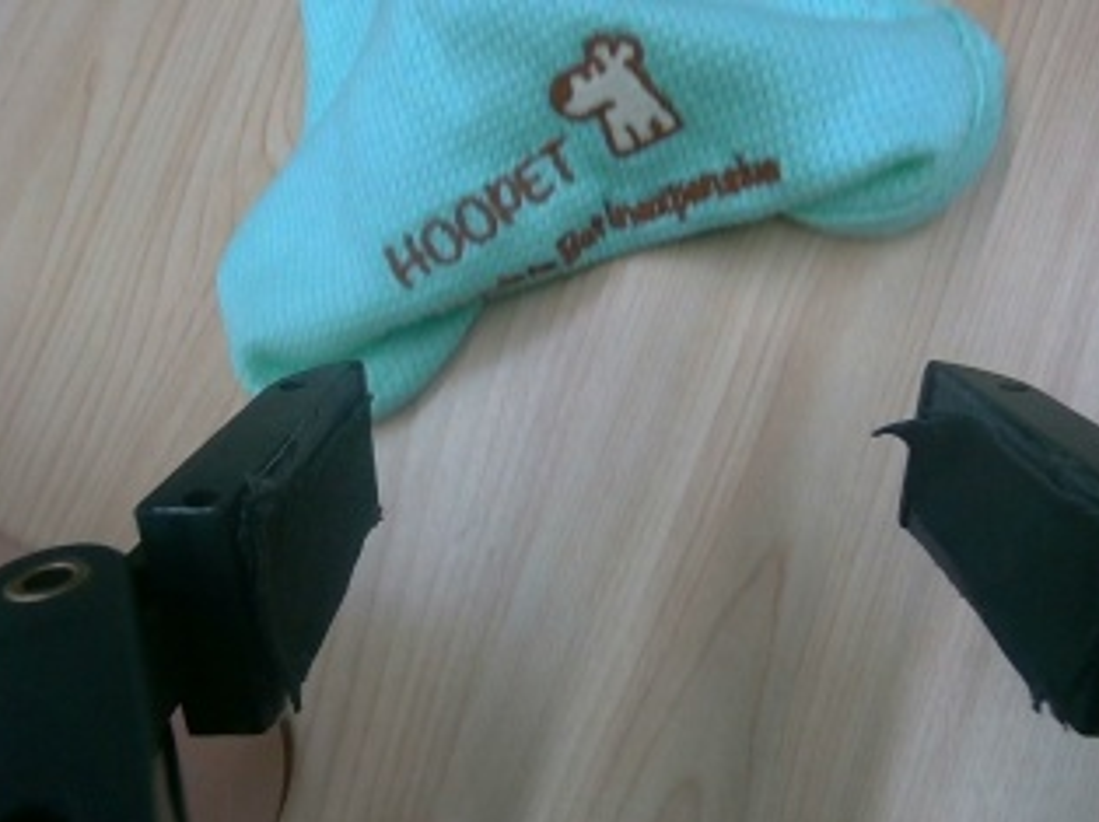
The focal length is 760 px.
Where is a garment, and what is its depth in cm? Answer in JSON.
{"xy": [614, 180], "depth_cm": 15.7}
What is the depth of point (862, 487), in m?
0.152
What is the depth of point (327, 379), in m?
0.099
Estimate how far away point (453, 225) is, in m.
0.152
